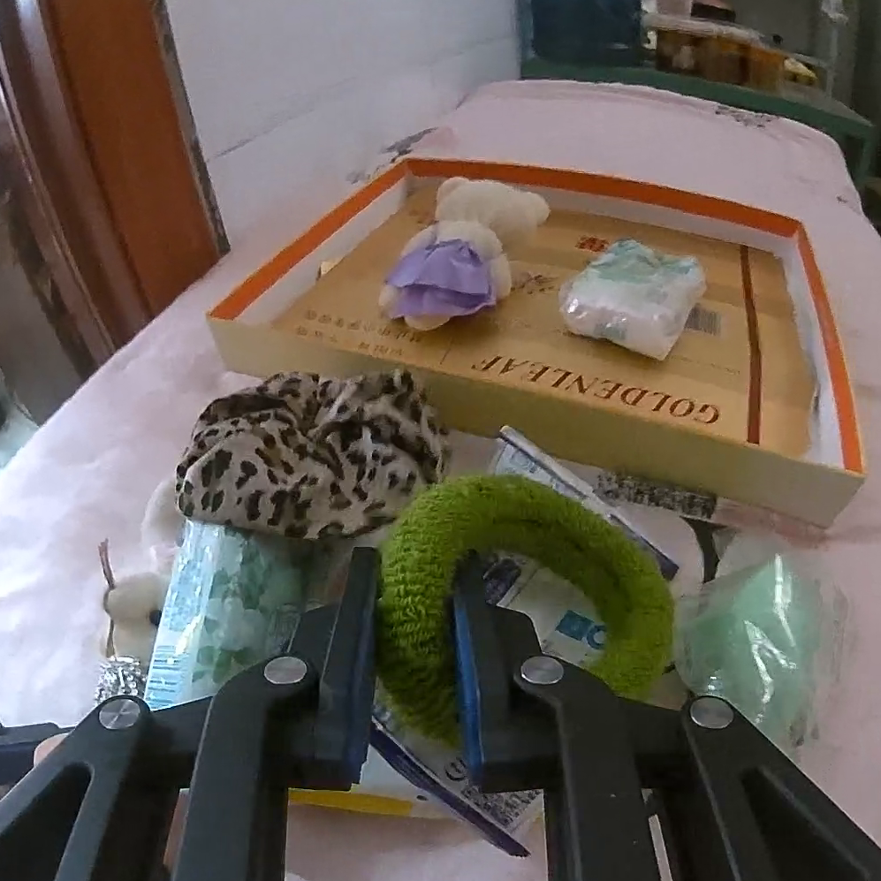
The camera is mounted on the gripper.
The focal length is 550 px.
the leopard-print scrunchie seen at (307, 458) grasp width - 7.5 cm
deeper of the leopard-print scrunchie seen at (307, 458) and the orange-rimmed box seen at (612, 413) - the orange-rimmed box
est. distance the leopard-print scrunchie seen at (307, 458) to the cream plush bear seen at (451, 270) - 14.7 cm
